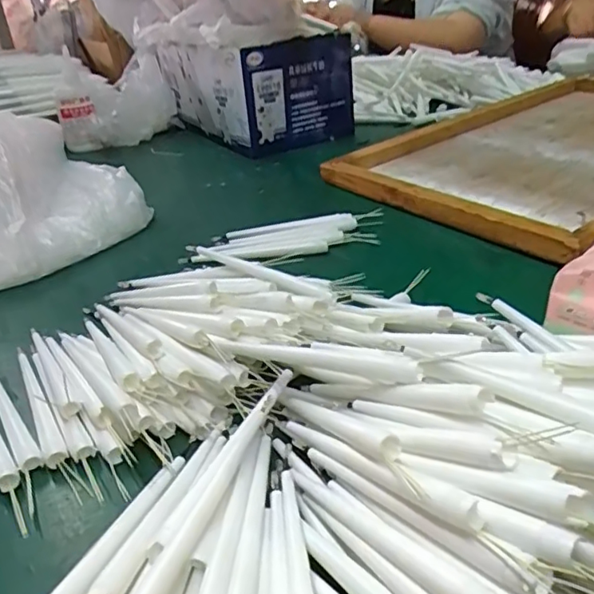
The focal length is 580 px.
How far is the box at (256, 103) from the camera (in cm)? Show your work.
Edges: (161, 71), (352, 56)
Real span ≈ 27.1 cm
Span in the image = √((352 − 161)² + (71 − 56)²) = 192 px
Depth = focal length × real span ÷ span in the image = 580 × 27.1 ÷ 192 = 81.9 cm
